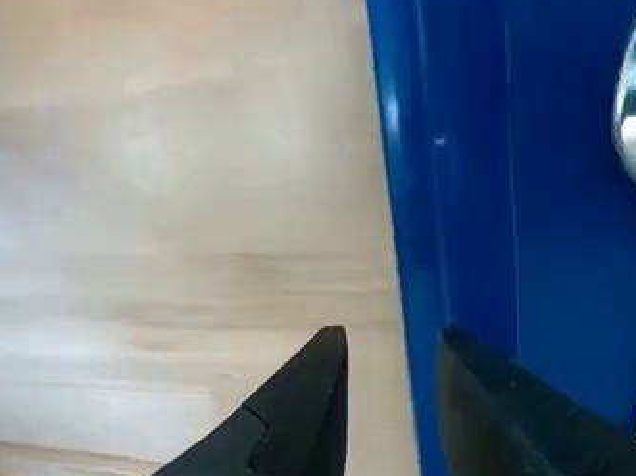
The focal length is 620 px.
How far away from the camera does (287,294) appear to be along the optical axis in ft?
0.554

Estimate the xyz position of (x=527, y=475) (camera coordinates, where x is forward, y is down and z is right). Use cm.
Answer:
(6.5, 2.5, 2.2)

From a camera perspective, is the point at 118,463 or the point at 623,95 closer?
the point at 623,95

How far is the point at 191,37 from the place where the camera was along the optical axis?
152mm

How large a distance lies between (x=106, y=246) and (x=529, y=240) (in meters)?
0.123

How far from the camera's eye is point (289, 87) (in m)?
0.146

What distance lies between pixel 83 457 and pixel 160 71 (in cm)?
15.6

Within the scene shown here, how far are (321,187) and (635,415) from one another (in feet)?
0.288

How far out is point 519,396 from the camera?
0.076 metres

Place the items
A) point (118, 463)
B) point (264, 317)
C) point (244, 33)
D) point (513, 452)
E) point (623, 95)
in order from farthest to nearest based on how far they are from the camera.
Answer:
1. point (118, 463)
2. point (264, 317)
3. point (244, 33)
4. point (623, 95)
5. point (513, 452)

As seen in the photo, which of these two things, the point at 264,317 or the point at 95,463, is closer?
the point at 264,317

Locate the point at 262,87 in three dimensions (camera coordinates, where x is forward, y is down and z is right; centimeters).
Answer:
(14.9, -3.6, -1.3)

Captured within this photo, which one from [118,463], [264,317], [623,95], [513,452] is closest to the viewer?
[513,452]

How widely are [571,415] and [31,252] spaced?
7.13 inches

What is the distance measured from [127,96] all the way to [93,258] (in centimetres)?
5.5

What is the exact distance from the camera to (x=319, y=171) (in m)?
0.151

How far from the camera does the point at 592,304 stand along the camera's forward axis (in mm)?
128

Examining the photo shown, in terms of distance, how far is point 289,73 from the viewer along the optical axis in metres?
0.145

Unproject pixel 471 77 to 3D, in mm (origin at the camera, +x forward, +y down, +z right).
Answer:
(124, -32, 31)

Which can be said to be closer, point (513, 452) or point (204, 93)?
point (513, 452)

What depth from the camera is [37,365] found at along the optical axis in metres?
0.226

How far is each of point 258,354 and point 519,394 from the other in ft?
0.372

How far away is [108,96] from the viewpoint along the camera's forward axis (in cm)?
16.8
